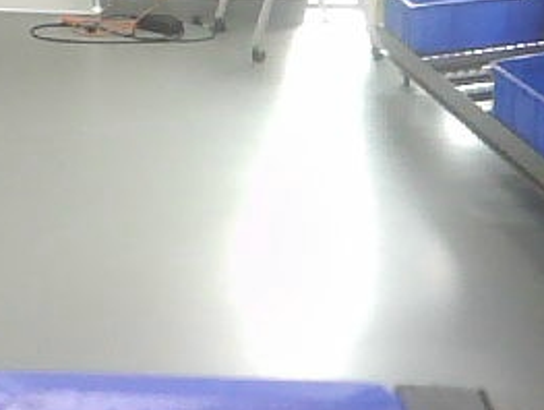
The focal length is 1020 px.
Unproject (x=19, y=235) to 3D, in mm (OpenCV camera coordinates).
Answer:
(-590, 70, 2348)

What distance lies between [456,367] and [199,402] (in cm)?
201.3

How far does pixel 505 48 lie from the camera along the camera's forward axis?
3.342 m

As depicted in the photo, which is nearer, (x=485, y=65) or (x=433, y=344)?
(x=433, y=344)

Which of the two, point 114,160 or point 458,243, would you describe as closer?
point 458,243

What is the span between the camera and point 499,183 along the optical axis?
2.922m

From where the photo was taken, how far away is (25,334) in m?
1.972

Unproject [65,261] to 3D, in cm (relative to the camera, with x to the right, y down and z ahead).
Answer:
(-46.2, 12.7, 225.5)

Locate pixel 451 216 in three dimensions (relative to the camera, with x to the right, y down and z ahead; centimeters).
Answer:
(45.6, 3.0, 270.2)

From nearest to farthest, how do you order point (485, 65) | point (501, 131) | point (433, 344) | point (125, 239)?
point (433, 344) → point (125, 239) → point (501, 131) → point (485, 65)

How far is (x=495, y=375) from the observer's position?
6.691 ft

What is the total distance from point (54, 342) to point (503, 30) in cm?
192.3

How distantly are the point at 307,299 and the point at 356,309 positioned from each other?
107 millimetres

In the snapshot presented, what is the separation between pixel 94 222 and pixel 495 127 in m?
1.078

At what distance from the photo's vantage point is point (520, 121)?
2648mm

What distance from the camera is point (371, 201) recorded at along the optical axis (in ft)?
8.972

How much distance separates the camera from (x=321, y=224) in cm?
257.0

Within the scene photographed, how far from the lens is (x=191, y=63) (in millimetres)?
3659

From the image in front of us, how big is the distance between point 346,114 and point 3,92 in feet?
3.615

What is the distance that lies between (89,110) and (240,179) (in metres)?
0.634

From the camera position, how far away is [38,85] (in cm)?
330.5

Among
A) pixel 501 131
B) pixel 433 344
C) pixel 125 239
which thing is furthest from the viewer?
pixel 501 131
